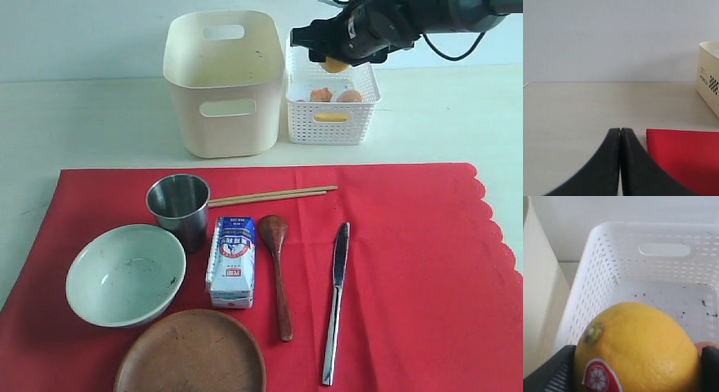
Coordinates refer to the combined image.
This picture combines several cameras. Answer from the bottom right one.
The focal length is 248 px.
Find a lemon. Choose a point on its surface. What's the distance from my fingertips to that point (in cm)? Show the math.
Where the fingertips would meet: at (641, 364), depth ≈ 12.0 cm
Lemon: at (644, 334), depth ≈ 9.6 cm
Ahead = object depth - fingertip depth = 9.6 - 12.0 = -2.4 cm
Right of the fingertips ≈ 0.1 cm
Down from the fingertips ≈ -1.8 cm
Straight-line distance = sqrt(ahead^2 + right^2 + down^2) = sqrt((-2.4)^2 + 0.1^2 + (-1.8)^2) = 3.0 cm
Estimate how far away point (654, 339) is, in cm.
9.6
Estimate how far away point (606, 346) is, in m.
0.09
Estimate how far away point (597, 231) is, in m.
0.24
